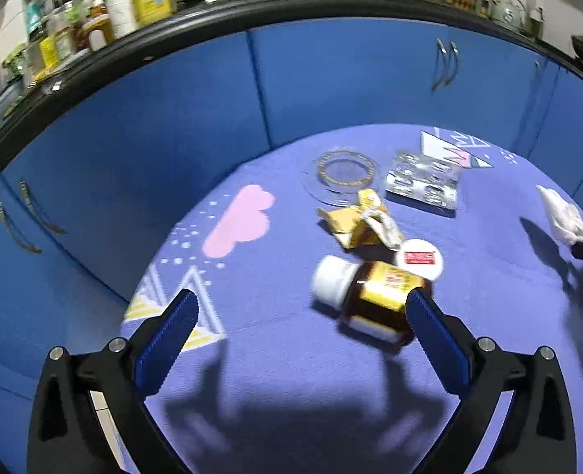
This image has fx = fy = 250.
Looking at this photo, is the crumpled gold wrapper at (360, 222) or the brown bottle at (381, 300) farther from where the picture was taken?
crumpled gold wrapper
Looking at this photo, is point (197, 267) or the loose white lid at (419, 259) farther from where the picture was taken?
point (197, 267)
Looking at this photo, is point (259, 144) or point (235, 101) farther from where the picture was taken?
point (259, 144)
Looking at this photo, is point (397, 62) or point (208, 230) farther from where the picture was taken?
point (397, 62)
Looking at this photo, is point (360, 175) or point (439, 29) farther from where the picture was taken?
point (439, 29)
